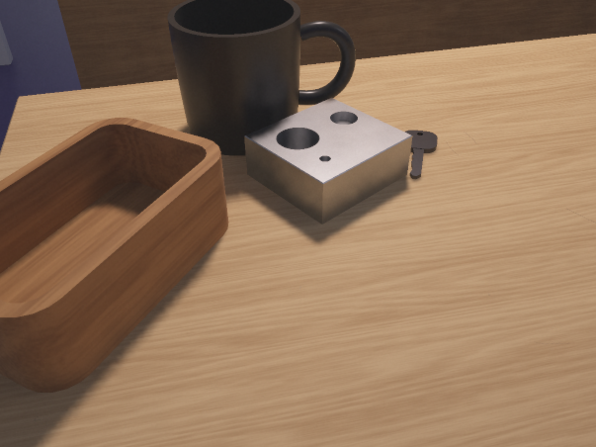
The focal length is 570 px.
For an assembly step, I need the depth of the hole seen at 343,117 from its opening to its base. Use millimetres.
~6 millimeters

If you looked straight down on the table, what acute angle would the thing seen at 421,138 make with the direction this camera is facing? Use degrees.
~13 deg

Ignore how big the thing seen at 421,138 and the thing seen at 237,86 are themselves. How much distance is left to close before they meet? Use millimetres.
~49 millimeters

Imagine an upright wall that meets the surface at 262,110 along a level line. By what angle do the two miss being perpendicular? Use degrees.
~87 deg

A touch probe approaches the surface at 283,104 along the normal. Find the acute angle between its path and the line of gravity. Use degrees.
~87 deg

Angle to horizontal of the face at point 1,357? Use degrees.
~90 deg

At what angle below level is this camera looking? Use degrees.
~39 deg

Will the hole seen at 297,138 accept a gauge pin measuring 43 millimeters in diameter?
no

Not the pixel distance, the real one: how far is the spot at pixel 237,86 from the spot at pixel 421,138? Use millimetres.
~125 millimeters

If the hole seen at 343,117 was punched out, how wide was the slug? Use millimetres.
~17 millimeters

